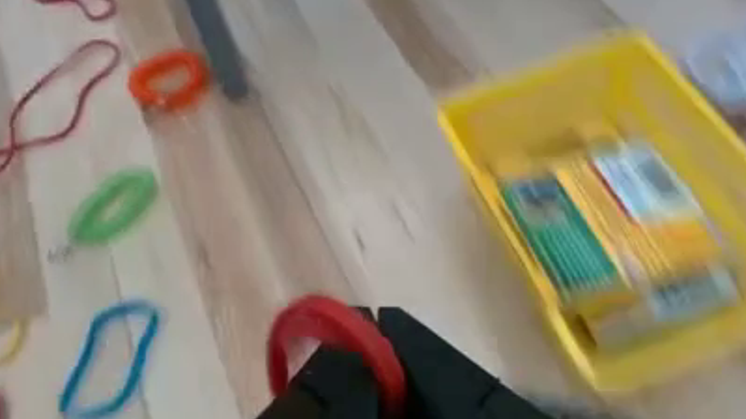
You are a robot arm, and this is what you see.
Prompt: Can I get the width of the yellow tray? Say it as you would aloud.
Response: Eleven centimetres

